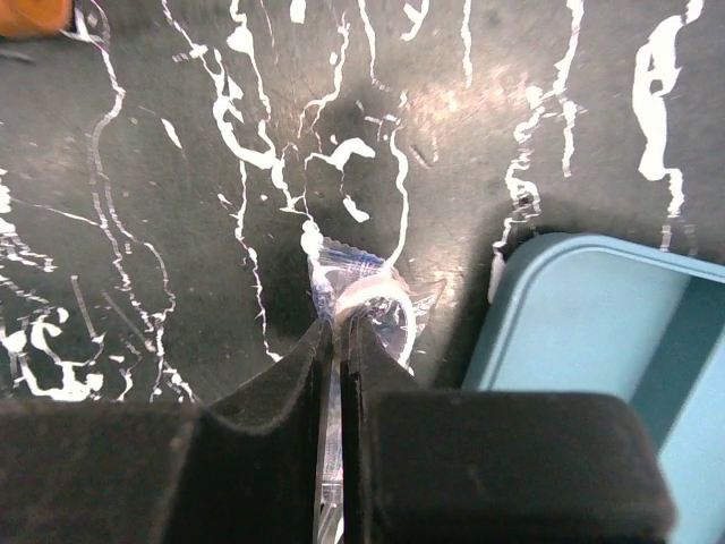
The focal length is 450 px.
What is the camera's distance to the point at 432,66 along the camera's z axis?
14.9 centimetres

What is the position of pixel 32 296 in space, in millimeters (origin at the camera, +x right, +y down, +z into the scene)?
(-129, 8, 171)

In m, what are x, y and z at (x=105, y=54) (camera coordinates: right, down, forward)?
(-0.085, -0.073, 0.146)

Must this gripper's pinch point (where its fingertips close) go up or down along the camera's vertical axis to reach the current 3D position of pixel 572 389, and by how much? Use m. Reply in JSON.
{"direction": "down", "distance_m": 0.032}

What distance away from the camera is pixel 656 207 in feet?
0.540

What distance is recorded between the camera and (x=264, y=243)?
166mm

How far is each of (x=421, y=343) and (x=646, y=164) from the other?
0.106 meters

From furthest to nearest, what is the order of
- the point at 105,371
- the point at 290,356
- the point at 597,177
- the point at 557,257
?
the point at 105,371 → the point at 597,177 → the point at 557,257 → the point at 290,356

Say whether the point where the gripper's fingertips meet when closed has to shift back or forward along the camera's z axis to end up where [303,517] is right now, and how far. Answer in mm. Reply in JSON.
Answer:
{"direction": "back", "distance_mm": 75}

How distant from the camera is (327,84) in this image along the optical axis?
15.0 centimetres

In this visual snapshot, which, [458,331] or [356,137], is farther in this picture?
[458,331]

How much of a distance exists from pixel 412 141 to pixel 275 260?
0.217 ft

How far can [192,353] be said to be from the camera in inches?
7.07

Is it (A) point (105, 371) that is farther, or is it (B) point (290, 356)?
(A) point (105, 371)

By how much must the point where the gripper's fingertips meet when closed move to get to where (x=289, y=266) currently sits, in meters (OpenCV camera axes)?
(-0.020, -0.020, 0.020)

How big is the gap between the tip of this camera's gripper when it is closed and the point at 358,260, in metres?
0.030

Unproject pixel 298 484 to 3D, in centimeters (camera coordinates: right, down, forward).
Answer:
(-1.0, 3.2, 6.8)

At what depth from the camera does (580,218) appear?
0.542 ft

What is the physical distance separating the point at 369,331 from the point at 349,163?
6.4 centimetres

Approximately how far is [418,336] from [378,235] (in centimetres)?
4.4

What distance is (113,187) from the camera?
0.159 meters

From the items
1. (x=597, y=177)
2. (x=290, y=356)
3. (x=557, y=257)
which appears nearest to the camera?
(x=290, y=356)

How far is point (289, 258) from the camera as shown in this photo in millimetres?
168

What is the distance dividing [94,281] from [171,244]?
0.114 ft

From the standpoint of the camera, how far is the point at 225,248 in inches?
6.57

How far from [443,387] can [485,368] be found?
3.7 centimetres

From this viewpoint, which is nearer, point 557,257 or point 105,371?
point 557,257
